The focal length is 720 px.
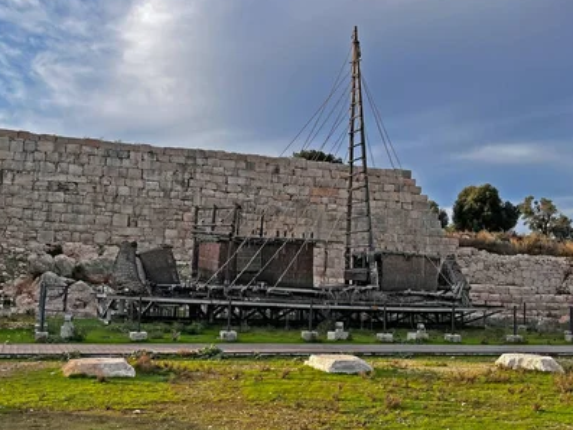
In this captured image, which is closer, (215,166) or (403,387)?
(403,387)

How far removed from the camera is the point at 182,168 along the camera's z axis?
78.0 ft

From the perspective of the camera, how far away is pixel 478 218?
41.8m

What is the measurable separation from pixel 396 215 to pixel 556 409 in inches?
705

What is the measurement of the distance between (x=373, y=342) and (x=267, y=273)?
438 cm

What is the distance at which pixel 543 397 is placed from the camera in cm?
870

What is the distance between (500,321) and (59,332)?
15776 millimetres

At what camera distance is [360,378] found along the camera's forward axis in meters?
9.46

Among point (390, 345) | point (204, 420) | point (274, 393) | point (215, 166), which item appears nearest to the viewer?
point (204, 420)

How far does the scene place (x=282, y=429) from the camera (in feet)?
21.8

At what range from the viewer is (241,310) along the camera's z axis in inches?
710

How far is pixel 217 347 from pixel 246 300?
465 cm

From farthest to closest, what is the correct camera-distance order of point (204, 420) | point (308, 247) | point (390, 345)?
point (308, 247)
point (390, 345)
point (204, 420)

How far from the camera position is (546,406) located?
8163mm

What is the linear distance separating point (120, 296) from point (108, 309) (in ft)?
3.19

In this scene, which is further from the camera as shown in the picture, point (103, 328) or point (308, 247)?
point (308, 247)

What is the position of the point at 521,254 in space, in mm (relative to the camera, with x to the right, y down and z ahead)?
(9144, 1543, 28105)

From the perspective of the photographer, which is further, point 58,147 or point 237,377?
point 58,147

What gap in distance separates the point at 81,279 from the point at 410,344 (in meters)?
10.9

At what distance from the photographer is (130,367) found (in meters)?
9.08

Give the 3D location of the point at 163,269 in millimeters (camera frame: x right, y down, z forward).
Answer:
(-3091, 1363, 18166)

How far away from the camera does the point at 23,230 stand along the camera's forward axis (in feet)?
72.3

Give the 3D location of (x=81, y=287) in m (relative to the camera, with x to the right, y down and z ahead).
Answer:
(-5.87, 2.09, 20.64)
